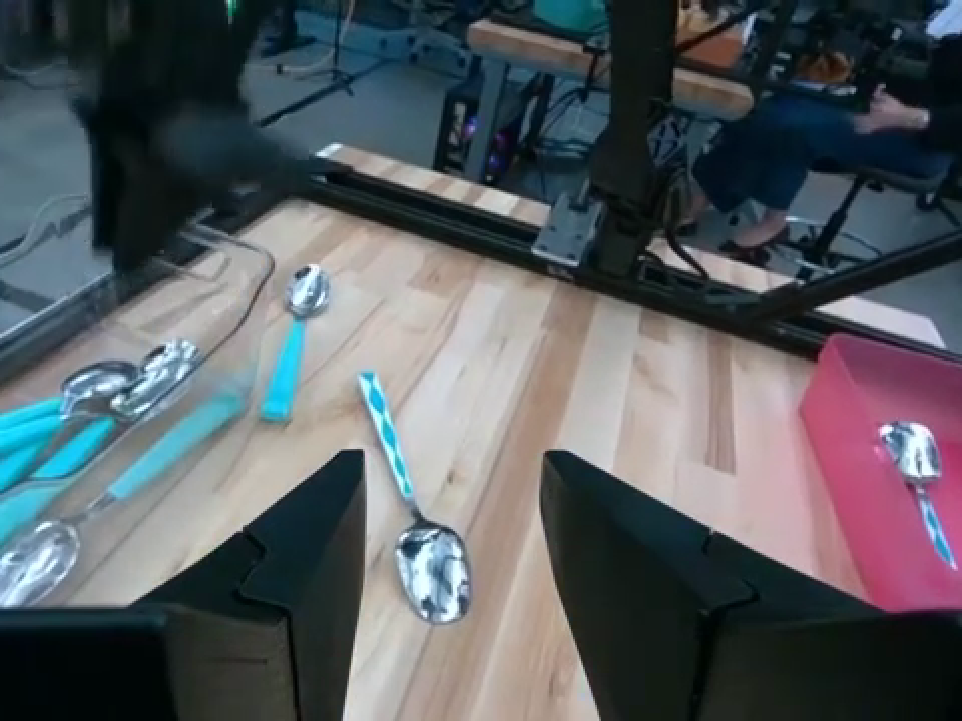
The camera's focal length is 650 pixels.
In the wrist camera image, what side-to-side and up-down translation aligns the tool tip with the red tray seen at x=870, y=481?

Right: 304 millimetres; down: 162 millimetres.

